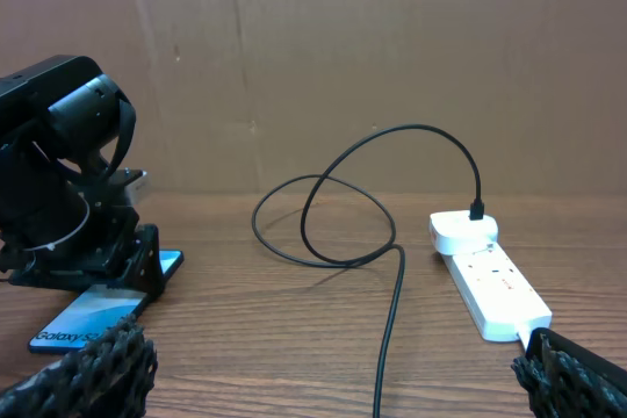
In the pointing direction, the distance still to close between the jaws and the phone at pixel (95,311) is 22 centimeters.
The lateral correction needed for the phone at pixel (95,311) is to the left.
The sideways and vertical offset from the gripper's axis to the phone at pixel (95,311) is 24 centimeters to the left and 17 centimeters down.
